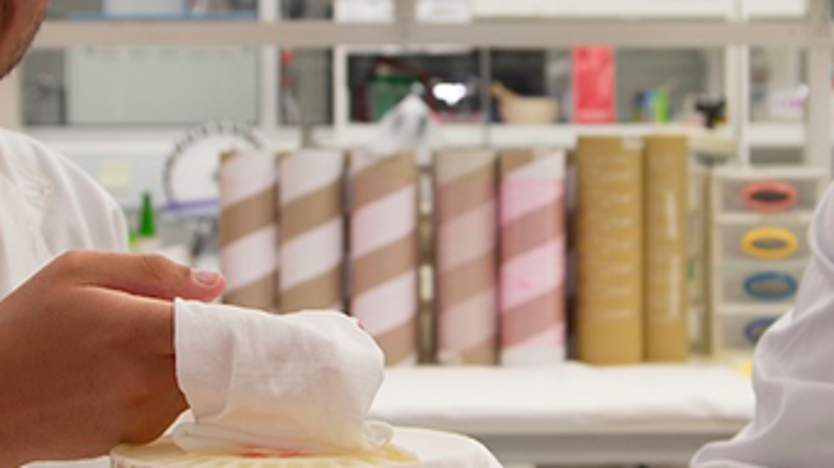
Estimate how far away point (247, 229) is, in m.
2.46
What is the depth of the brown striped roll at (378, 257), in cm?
243.8
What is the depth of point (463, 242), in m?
2.45
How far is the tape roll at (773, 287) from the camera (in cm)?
255.9
